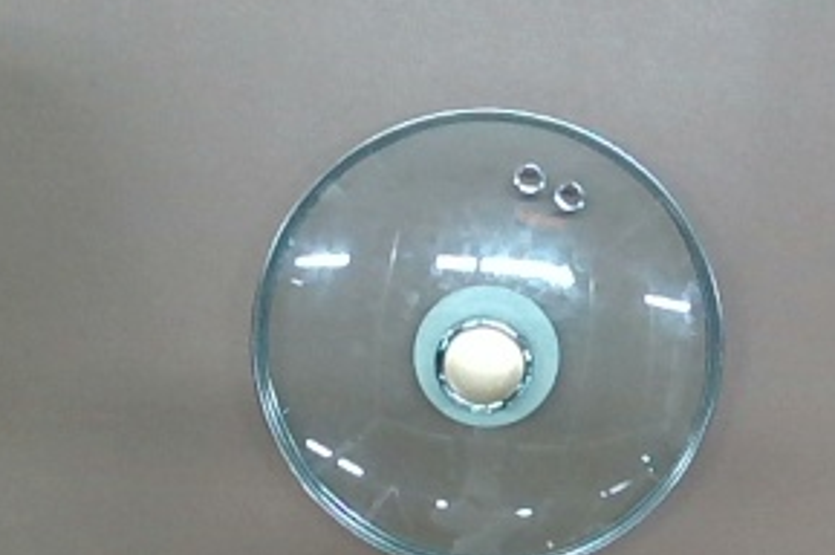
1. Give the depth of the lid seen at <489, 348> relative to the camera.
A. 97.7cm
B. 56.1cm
B
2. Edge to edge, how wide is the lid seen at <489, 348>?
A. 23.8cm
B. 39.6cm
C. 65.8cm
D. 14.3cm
A
